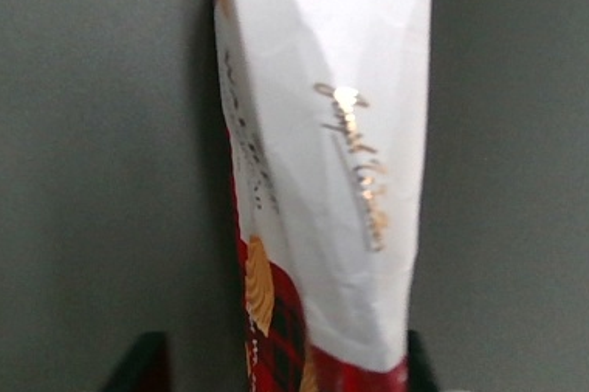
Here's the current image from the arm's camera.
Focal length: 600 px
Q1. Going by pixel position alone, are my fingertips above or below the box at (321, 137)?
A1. Below.

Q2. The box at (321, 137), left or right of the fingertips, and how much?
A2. Right 12 millimeters.

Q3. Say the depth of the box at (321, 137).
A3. 105 millimeters.

